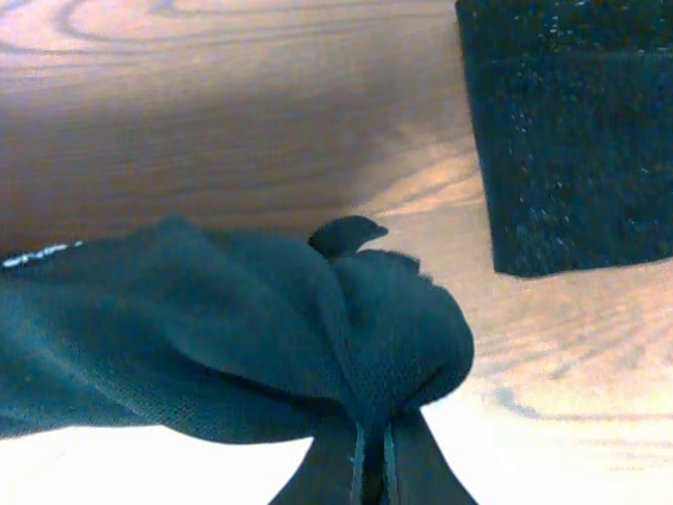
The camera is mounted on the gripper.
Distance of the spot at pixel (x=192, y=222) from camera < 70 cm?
Yes.
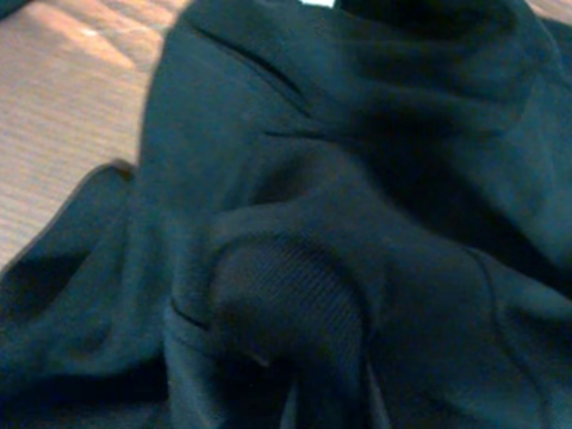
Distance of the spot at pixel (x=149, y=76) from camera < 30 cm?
Yes.
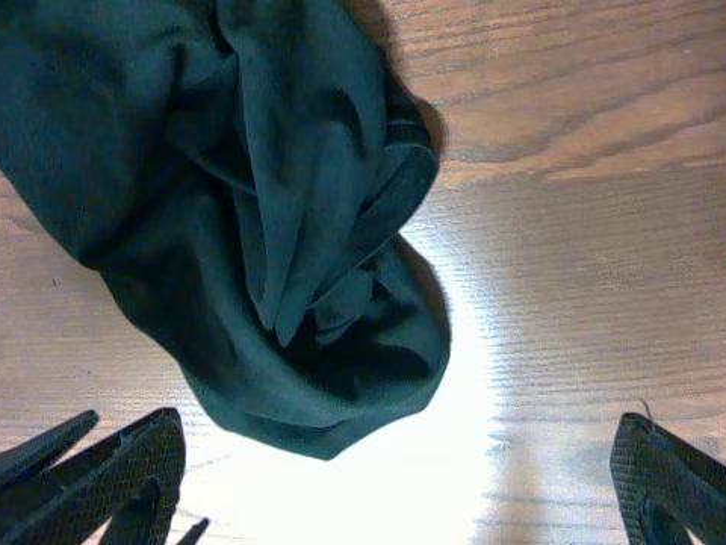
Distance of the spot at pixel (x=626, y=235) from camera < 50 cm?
Yes.
